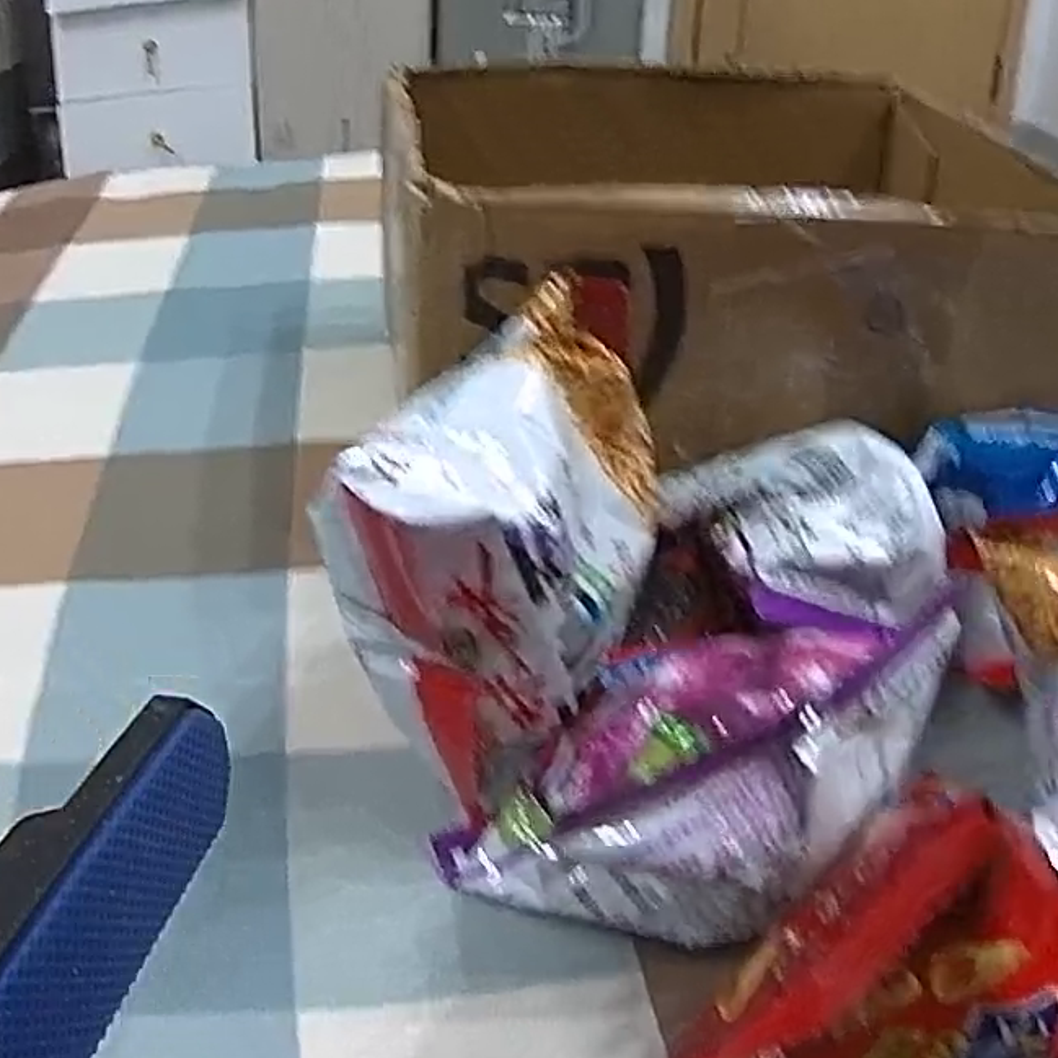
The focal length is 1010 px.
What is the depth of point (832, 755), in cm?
15.1
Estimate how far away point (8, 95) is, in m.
1.59
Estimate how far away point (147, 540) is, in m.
0.28
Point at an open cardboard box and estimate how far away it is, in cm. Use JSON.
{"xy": [770, 287], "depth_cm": 24.0}
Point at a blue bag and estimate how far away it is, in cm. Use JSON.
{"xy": [1047, 458], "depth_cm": 21.5}
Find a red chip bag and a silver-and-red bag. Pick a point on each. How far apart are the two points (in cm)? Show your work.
Red chip bag: at (933, 996), depth ≈ 12.6 cm
Silver-and-red bag: at (493, 556), depth ≈ 16.5 cm
Offset in the image plane ≈ 9.2 cm
Depth offset = 16.5 - 12.6 = 3.9 cm
Total distance = sqrt(offset in the image plane^2 + depth offset^2) = sqrt(9.2^2 + 3.9^2) = 10.0 cm
